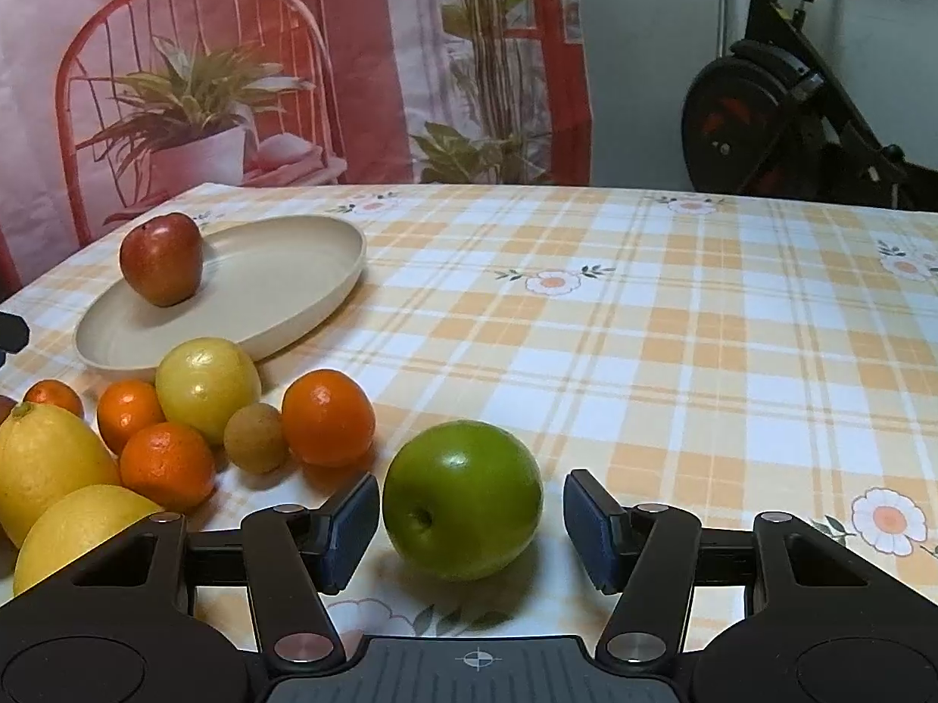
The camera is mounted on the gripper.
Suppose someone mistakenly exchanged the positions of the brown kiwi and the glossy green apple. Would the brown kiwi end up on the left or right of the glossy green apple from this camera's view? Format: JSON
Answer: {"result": "right"}
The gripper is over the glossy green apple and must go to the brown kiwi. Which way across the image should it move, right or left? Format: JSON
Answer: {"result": "left"}
